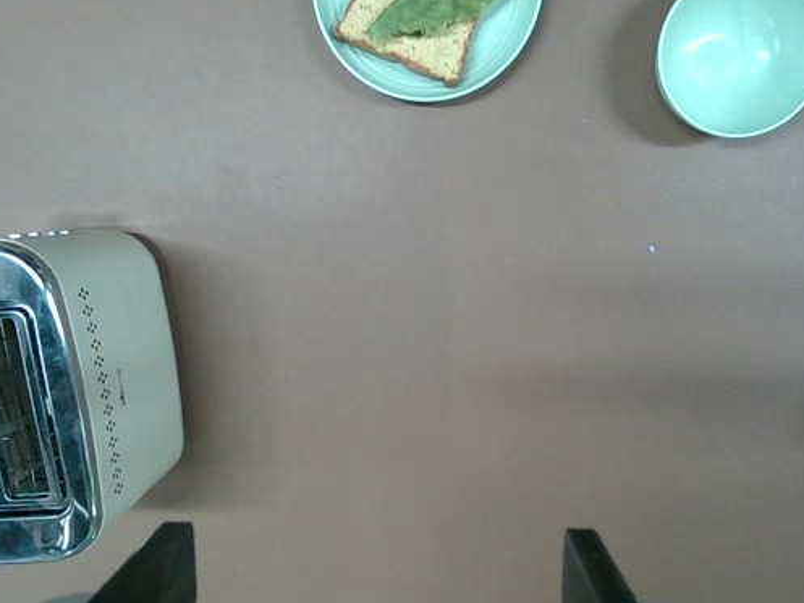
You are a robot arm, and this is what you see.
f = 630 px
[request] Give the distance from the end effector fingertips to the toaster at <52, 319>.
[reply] 378 mm away.
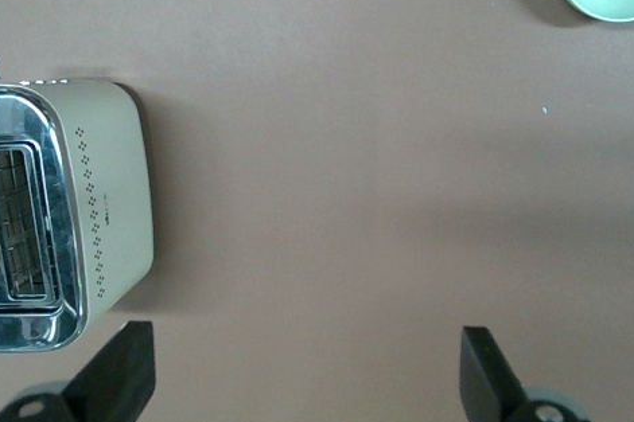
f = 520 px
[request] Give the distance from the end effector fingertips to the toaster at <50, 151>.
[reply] 377 mm away.
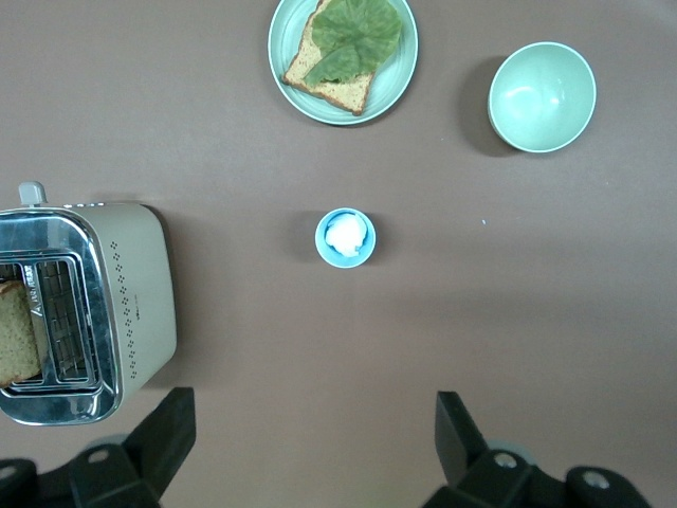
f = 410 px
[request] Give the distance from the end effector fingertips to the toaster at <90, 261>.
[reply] 378 mm away.
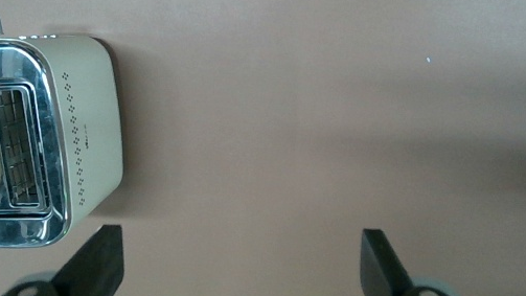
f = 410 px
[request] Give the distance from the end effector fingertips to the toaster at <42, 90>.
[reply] 375 mm away.
